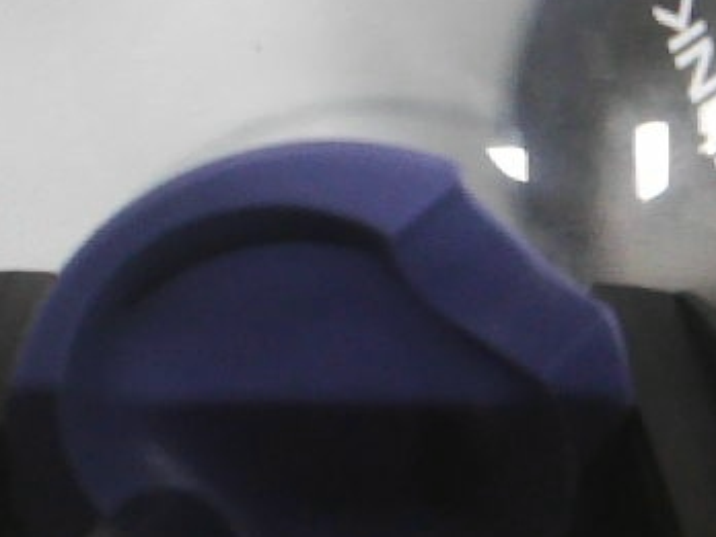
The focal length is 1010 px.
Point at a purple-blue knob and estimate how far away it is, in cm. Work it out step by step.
Position in the image: (315, 400)
Edge pixels: (41, 311), (581, 486)
Span in pixels = sqrt((581 - 41)^2 + (486 - 311)^2) = 568 px
Physical span ≈ 4.7 cm
Distance = focal length * physical span / span in pixels = 1010 * 4.7 / 568 = 8.4 cm
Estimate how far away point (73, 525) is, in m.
0.082
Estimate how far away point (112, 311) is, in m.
0.084
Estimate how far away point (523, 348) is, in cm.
8.4
